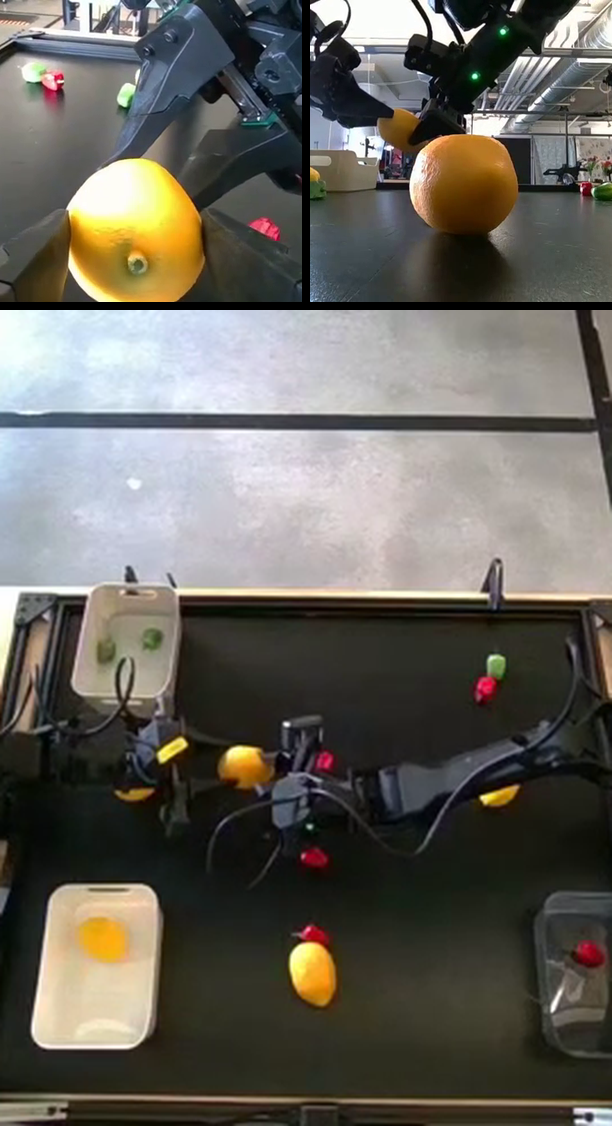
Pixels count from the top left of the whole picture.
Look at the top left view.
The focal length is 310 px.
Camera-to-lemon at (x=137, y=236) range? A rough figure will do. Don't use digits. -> Four inches
